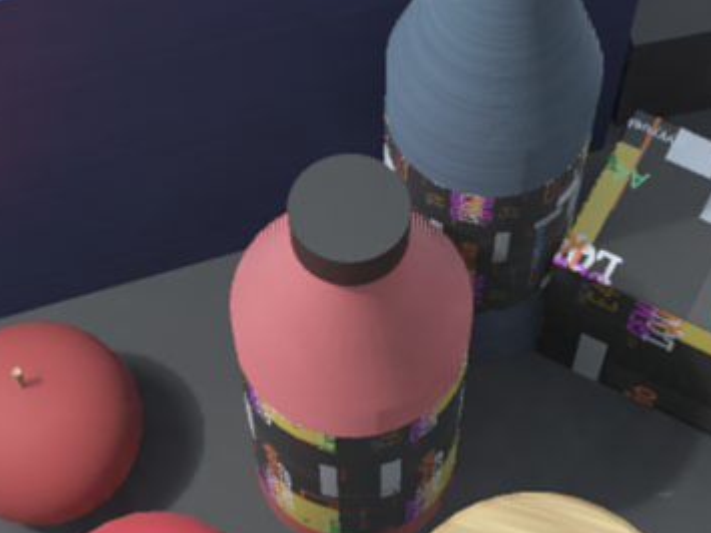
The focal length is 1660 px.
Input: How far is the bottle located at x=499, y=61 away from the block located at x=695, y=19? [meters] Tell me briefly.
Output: Roughly 0.169 metres in a straight line.
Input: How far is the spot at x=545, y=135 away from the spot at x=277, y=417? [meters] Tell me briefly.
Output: Roughly 0.106 metres in a straight line.
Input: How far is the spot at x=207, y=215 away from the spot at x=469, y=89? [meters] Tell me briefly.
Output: Roughly 0.153 metres in a straight line.
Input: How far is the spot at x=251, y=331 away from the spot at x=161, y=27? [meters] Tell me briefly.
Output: Roughly 0.091 metres in a straight line.
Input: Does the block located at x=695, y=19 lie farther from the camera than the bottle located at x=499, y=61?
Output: Yes.
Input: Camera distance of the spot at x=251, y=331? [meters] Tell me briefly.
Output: 0.437 metres, roughly.
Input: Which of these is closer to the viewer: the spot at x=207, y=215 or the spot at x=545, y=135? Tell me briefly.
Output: Pretty sure it's the spot at x=545, y=135.
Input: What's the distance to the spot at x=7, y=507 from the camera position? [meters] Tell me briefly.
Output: Looks like 0.507 metres.
